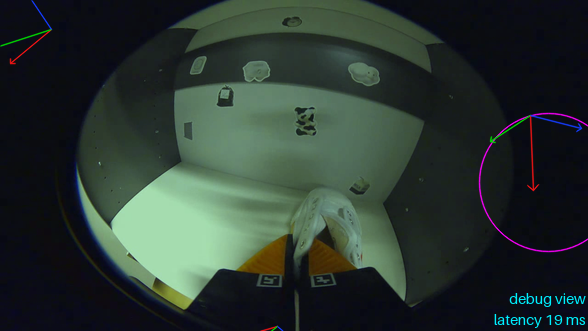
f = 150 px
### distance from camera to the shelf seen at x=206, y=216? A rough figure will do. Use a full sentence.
The shelf seen at x=206, y=216 lies at roughly 185mm from the camera.

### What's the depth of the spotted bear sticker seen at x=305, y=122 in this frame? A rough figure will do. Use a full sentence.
The spotted bear sticker seen at x=305, y=122 lies at roughly 209mm from the camera.

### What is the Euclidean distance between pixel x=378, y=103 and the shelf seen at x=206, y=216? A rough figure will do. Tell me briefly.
Straight-line distance, pixel x=378, y=103 to the shelf seen at x=206, y=216: 325mm.

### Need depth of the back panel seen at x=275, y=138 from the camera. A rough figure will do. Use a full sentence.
From the viewpoint of this photo, the back panel seen at x=275, y=138 is 230mm away.

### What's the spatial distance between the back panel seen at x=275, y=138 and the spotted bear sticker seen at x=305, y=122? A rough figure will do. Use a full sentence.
The direct distance between the back panel seen at x=275, y=138 and the spotted bear sticker seen at x=305, y=122 works out to 56mm.

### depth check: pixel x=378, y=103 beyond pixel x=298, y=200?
nope

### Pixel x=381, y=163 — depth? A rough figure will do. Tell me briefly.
The depth of pixel x=381, y=163 is 222mm.

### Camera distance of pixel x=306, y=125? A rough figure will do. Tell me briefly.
The distance between the lens and pixel x=306, y=125 is 211mm.

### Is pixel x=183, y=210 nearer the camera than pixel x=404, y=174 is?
yep

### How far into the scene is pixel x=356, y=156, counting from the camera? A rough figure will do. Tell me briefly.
In this image, the depth of pixel x=356, y=156 is roughly 225mm.

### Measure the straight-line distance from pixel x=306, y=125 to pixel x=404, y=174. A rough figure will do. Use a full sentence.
The vector from pixel x=306, y=125 to pixel x=404, y=174 has a length of 204mm.

